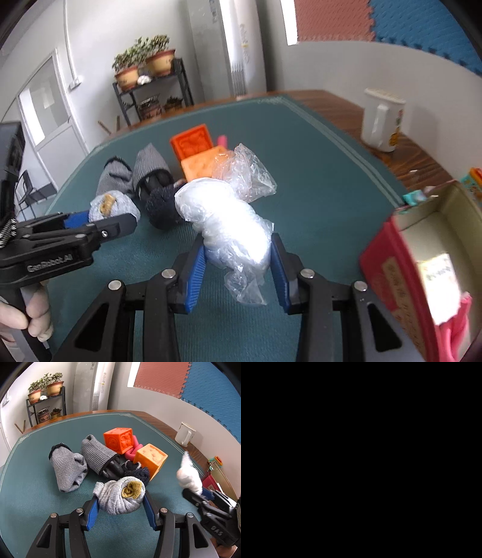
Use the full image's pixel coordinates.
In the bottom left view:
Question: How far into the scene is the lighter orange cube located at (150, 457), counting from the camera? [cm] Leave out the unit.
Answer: 17.9

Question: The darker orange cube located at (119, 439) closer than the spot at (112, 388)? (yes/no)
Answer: yes

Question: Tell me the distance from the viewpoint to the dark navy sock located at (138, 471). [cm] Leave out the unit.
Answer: 15.1

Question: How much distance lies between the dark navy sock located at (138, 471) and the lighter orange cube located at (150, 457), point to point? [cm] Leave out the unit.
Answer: 5.1

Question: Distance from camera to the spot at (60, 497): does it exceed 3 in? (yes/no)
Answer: yes

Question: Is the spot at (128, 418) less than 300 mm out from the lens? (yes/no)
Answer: no

